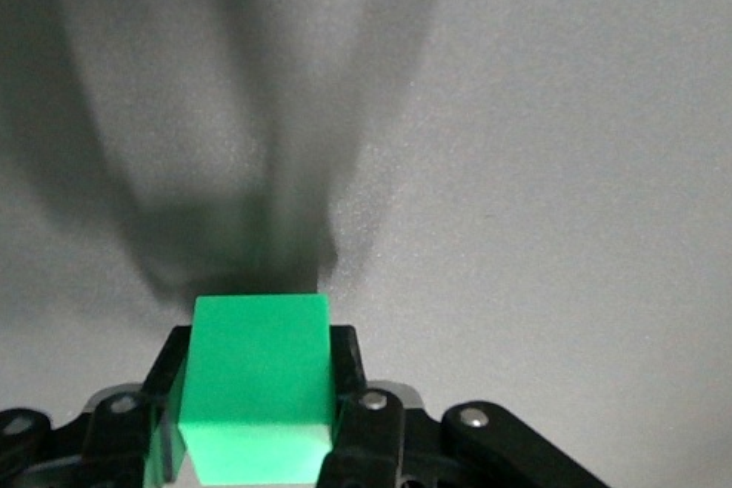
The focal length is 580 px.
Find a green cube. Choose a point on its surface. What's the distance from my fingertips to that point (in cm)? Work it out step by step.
Where the fingertips would meet: pixel (264, 383), depth ≈ 16.4 cm
Green cube: pixel (255, 423), depth ≈ 12.5 cm
Ahead = object depth - fingertip depth = 12.5 - 16.4 = -3.9 cm
Right of the fingertips ≈ 0.0 cm
Down from the fingertips ≈ -0.6 cm
Total distance = sqrt(ahead^2 + right^2 + down^2) = sqrt((-3.9)^2 + 0.0^2 + (-0.6)^2) = 3.9 cm
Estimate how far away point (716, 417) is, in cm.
24.8
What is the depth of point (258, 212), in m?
0.14
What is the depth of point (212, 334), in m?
0.14
